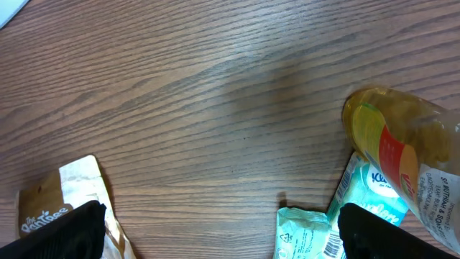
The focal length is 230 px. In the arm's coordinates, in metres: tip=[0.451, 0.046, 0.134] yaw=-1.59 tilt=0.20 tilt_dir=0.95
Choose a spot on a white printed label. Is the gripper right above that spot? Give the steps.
White printed label: pixel (438, 195)
Where the gripper would land: (253, 121)
Offset right in the image ≈ 0.080 m
Offset up in the image ≈ 0.012 m (as if seen from straight overhead; perspective puts the point's pixel below the landing spot)
Image right, in the arm's axes = (cos(yaw), sin(yaw)) = (cos(-1.59), sin(-1.59)) = (-0.019, -1.000)
Image up, in the arm's axes = (-sin(yaw), cos(yaw)) = (1.000, -0.019)
Move = offset right × image right + offset up × image up = 0.080 × (-0.019, -1.000) + 0.012 × (1.000, -0.019) = (0.010, -0.080) m
New position = tip + move = (0.451, 0.046) + (0.010, -0.080) = (0.461, -0.034) m
Length of the move = √(0.010² + (-0.080)²) = 0.081 m
Lined up (within 0.02 m)? 0.081 ≥ 0.02, so no
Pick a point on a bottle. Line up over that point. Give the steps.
Bottle: pixel (401, 129)
Where the gripper would land: (253, 121)
Offset right in the image ≈ 0.082 m
Offset up in the image ≈ 0.026 m (as if seen from straight overhead; perspective puts the point's pixel below the landing spot)
Image right, in the arm's axes = (cos(yaw), sin(yaw)) = (cos(-1.59), sin(-1.59)) = (-0.019, -1.000)
Image up, in the arm's axes = (-sin(yaw), cos(yaw)) = (1.000, -0.019)
Move = offset right × image right + offset up × image up = 0.082 × (-0.019, -1.000) + 0.026 × (1.000, -0.019) = (0.024, -0.082) m
New position = tip + move = (0.451, 0.046) + (0.024, -0.082) = (0.475, -0.036) m
Length of the move = √(0.024² + (-0.082)²) = 0.085 m
Lined up already (within 0.02 m)? 0.085 ≥ 0.02, so no
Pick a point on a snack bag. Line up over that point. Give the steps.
Snack bag: pixel (72, 186)
Where the gripper would land: (253, 121)
Offset right in the image ≈ -0.217 m
Offset up in the image ≈ -0.092 m
Image right, in the arm's axes = (cos(yaw), sin(yaw)) = (cos(-1.59), sin(-1.59)) = (-0.019, -1.000)
Image up, in the arm's axes = (-sin(yaw), cos(yaw)) = (1.000, -0.019)
Move = offset right × image right + offset up × image up = -0.217 × (-0.019, -1.000) + (-0.092) × (1.000, -0.019) = (-0.088, 0.219) m
New position = tip + move = (0.451, 0.046) + (-0.088, 0.219) = (0.363, 0.265) m
Length of the move = √((-0.088)² + 0.219²) = 0.236 m
Lined up already (within 0.02 m)? 0.236 ≥ 0.02, so no
